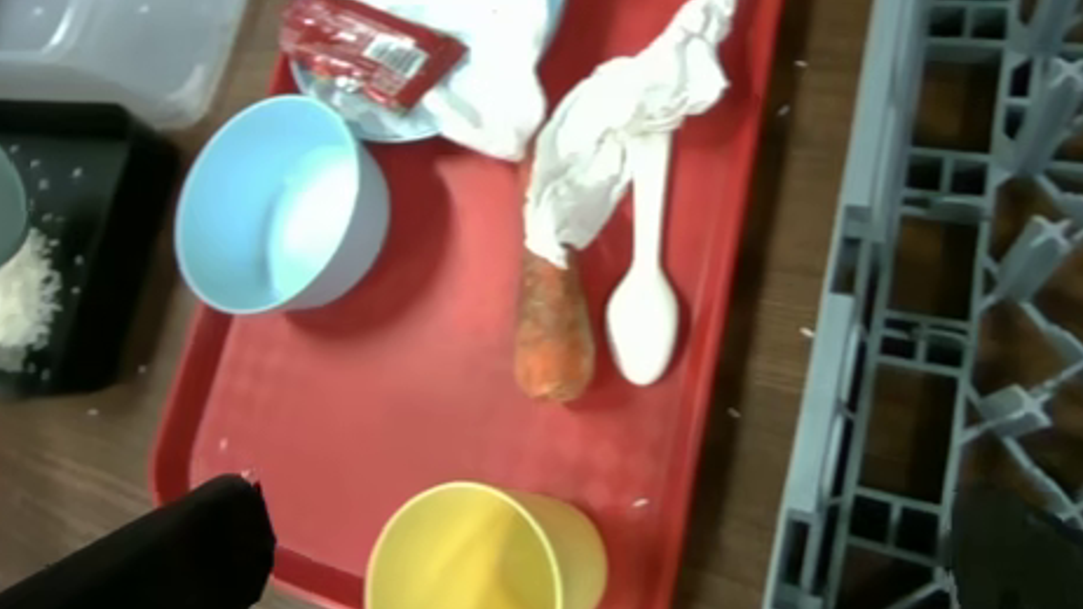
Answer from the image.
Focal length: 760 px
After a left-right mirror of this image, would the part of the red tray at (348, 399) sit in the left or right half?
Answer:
right
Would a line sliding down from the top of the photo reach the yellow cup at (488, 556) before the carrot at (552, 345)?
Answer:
no
